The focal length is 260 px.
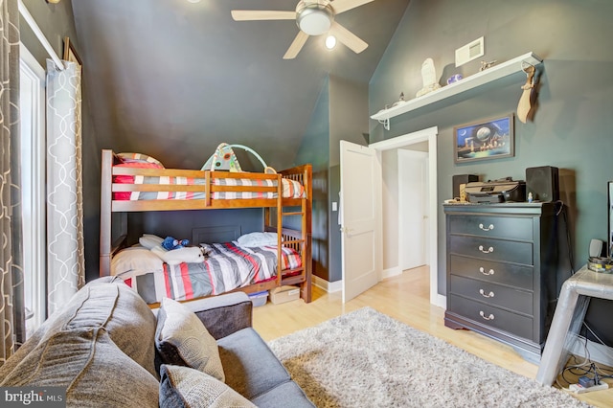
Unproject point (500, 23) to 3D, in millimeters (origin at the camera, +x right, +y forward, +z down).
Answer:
(1867, 2482, -1737)

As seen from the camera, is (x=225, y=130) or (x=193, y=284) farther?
(x=225, y=130)

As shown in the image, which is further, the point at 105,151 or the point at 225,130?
the point at 225,130

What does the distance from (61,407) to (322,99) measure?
371 centimetres

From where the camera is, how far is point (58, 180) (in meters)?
1.70

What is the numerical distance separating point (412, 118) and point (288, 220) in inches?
90.6

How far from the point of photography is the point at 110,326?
0.86m

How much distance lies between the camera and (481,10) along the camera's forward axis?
8.58 ft

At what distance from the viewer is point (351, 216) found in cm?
320

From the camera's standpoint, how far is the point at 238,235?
434 centimetres

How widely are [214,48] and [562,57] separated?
3184 mm

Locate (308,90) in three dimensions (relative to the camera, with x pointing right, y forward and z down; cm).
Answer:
(3, 353, -155)

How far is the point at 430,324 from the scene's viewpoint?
2.55 metres

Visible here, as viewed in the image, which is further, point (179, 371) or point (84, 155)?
point (84, 155)

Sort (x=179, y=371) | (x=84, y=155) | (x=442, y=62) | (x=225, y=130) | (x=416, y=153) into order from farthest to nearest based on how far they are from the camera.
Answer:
(x=416, y=153) → (x=225, y=130) → (x=442, y=62) → (x=84, y=155) → (x=179, y=371)

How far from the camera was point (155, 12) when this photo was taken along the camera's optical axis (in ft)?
7.80

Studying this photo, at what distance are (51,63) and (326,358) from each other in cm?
278

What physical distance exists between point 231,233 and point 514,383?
3755 millimetres

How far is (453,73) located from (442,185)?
123 centimetres

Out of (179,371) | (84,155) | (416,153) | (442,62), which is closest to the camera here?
(179,371)

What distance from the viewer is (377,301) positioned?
315cm

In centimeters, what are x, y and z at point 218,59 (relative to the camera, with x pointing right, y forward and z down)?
(-97, 287, -160)

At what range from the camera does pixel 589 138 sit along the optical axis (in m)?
1.98
